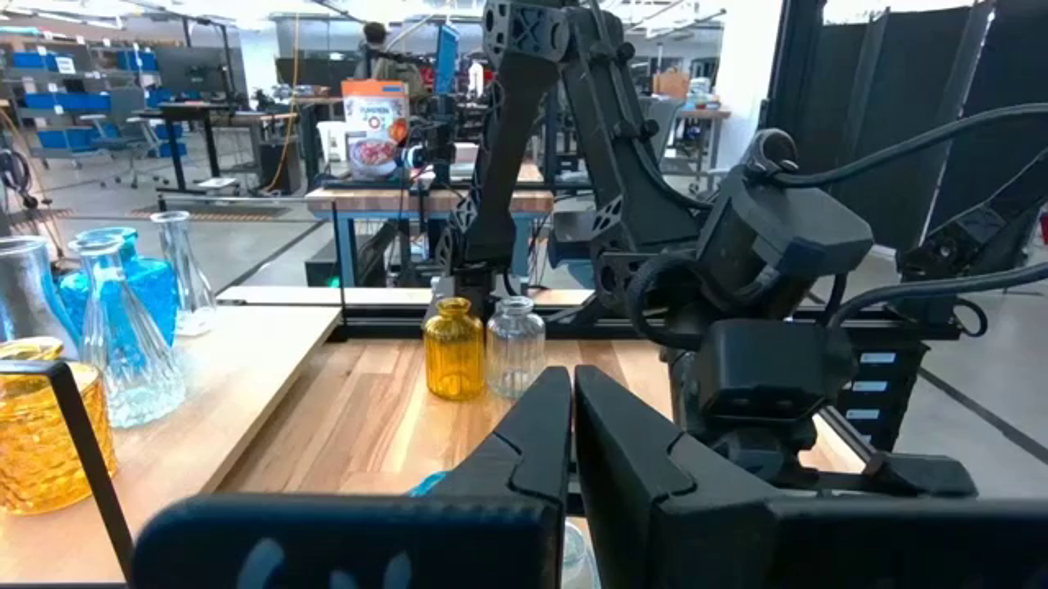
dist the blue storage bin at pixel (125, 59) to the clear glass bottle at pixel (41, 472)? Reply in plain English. My estimate is 5766 mm.
